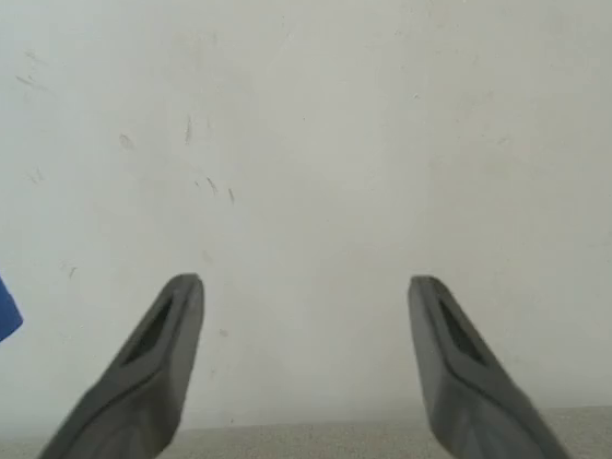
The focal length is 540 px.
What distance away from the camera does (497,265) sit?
0.54 meters

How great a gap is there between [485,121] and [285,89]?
0.625 ft

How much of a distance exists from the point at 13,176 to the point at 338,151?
324 millimetres

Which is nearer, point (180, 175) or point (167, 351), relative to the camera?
point (167, 351)

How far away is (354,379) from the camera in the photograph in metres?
0.58

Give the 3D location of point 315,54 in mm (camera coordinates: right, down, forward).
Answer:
(8, -162, 496)

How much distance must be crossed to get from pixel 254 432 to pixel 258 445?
2.2 cm

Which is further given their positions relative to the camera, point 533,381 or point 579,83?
point 533,381

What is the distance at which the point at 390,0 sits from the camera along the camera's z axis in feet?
1.58

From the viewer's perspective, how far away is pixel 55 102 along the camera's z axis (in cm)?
51.6

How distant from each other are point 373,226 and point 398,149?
8.0 centimetres

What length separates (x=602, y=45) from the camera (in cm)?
48.5

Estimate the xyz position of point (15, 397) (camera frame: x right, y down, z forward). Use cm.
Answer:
(-32.7, 18.9, 60.7)

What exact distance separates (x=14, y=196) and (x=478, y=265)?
471 millimetres

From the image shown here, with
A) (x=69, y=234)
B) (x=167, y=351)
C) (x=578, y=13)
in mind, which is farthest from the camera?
(x=69, y=234)

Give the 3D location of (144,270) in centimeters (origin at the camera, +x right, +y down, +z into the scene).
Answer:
(-16.7, 4.2, 55.8)

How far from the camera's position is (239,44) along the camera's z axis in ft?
1.63

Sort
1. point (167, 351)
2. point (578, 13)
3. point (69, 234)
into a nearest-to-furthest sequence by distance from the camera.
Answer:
point (167, 351) < point (578, 13) < point (69, 234)

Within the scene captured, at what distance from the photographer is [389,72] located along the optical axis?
0.50 metres

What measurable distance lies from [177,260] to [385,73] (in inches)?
10.84

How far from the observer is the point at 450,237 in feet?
1.76

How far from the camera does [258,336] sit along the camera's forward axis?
0.57 m
